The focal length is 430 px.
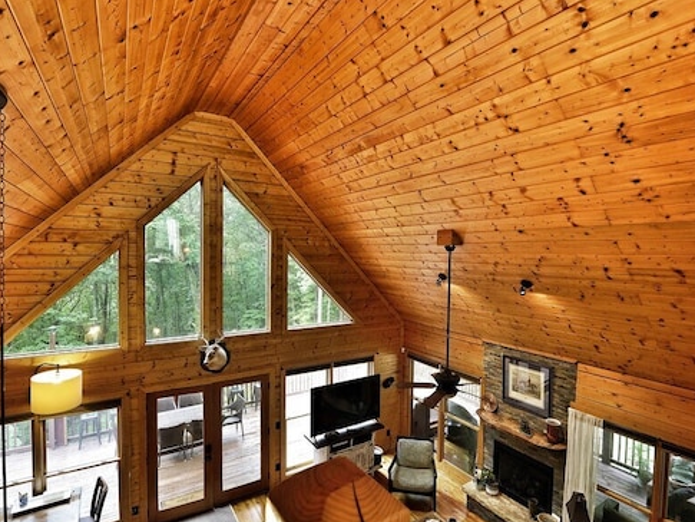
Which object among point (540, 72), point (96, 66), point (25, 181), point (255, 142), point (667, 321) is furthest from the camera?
point (255, 142)

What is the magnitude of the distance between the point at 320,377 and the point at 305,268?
1.83 meters

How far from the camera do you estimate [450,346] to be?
6799mm

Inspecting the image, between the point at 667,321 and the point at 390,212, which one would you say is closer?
the point at 667,321

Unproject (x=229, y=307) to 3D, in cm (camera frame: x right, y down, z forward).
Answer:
(-161, 64, 601)

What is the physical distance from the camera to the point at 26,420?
16.3 ft

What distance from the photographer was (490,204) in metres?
3.69

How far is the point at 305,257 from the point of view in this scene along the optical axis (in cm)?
646

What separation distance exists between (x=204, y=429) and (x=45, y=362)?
210cm

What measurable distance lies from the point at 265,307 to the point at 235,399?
135 centimetres

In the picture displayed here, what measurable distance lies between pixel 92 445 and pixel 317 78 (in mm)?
5039

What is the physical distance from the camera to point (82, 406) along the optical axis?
5.13 m

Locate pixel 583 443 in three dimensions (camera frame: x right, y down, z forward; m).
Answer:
(2.77, 2.13, 4.94)

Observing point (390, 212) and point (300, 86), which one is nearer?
point (300, 86)

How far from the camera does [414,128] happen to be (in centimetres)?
331

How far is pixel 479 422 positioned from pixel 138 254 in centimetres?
536

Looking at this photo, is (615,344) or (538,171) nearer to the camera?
(538,171)

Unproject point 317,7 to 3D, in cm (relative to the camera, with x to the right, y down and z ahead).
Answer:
(-18, -151, 256)

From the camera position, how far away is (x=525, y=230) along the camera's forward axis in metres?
3.74

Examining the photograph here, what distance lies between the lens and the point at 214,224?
5.77 meters

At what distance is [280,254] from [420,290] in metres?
2.11

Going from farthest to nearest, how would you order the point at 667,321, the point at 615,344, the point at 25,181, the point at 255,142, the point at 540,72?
the point at 255,142
the point at 615,344
the point at 667,321
the point at 25,181
the point at 540,72

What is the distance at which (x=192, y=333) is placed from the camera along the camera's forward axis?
5.78 meters
